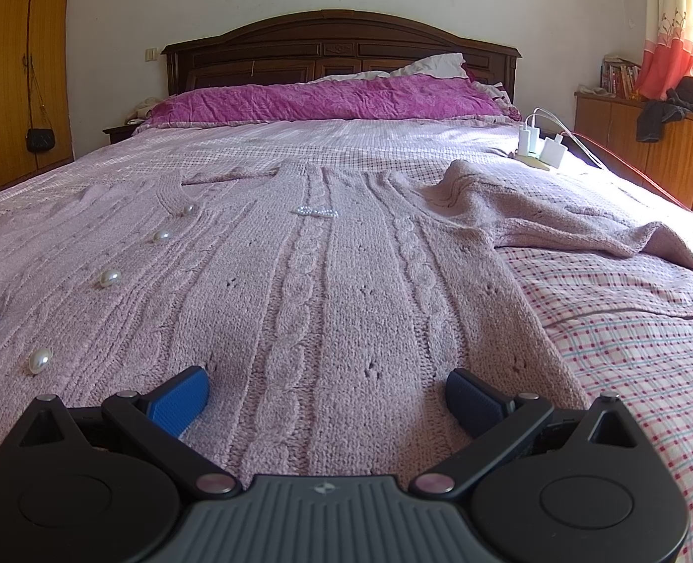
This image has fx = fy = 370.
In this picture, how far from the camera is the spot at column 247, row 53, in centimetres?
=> About 182 centimetres from the camera.
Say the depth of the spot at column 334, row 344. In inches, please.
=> Roughly 6 inches from the viewpoint.
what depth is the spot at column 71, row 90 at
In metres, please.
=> I'd estimate 1.90 metres.
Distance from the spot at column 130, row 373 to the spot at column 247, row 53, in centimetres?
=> About 223 centimetres, straight-line.
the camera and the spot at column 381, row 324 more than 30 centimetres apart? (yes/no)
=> No.
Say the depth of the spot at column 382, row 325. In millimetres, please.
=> 168 millimetres, roughly.
